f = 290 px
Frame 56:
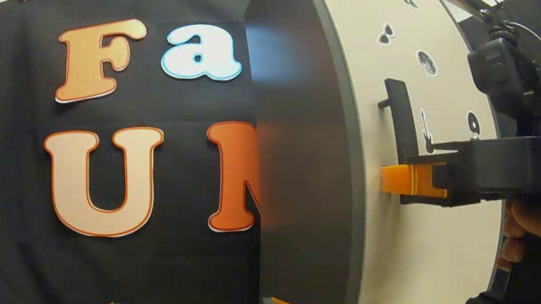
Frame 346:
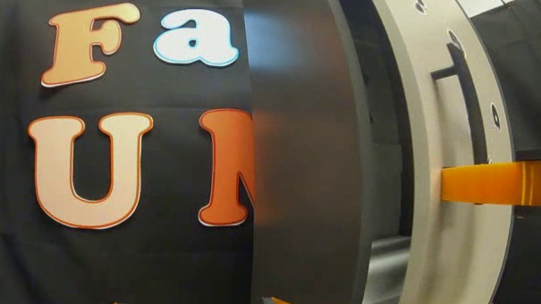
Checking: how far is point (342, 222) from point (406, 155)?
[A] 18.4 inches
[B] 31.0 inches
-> A
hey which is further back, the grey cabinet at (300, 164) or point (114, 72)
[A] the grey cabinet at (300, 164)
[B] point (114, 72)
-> B
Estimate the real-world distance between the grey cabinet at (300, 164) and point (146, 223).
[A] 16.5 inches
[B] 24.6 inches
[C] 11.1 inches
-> A
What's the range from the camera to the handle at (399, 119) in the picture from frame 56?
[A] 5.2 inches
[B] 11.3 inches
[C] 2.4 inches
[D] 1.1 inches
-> B
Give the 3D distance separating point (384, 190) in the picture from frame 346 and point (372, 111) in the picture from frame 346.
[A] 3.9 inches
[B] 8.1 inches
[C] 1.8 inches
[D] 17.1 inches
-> B
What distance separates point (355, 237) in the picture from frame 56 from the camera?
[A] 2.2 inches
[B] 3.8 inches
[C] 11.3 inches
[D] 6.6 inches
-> C
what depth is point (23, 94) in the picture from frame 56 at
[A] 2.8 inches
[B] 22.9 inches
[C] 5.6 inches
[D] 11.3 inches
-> B
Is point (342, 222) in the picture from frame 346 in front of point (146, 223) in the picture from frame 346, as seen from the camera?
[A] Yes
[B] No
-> A
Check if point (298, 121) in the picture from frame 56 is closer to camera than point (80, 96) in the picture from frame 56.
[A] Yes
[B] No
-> A
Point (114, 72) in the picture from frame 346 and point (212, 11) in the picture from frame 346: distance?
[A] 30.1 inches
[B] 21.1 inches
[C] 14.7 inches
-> C
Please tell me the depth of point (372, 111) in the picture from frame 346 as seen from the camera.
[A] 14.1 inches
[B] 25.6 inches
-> B
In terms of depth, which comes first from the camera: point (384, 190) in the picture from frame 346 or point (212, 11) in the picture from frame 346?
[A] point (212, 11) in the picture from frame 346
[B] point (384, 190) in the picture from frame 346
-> B
